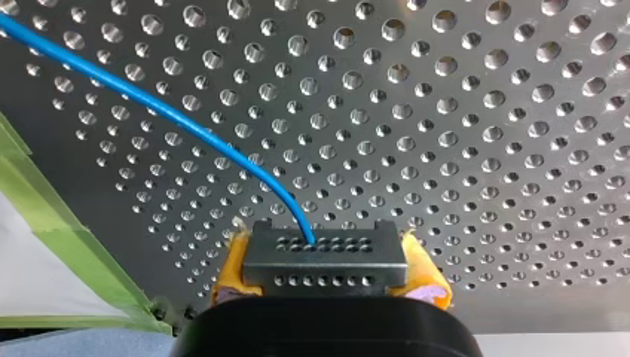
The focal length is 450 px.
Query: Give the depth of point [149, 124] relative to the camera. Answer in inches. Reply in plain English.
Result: Relative to the camera, point [149, 124] sits at a depth of 9.4 inches.
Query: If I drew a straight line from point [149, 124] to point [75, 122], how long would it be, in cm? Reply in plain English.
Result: A straight line from point [149, 124] to point [75, 122] would be 3.9 centimetres long.
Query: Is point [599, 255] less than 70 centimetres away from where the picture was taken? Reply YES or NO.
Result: YES
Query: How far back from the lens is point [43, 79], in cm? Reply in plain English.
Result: The estimated depth of point [43, 79] from the camera is 22.0 centimetres.
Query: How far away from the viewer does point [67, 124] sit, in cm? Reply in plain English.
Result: Along the camera's viewing axis, point [67, 124] is 24.0 centimetres out.
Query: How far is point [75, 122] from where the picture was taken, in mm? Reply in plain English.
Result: The camera sees point [75, 122] at a depth of 238 millimetres.
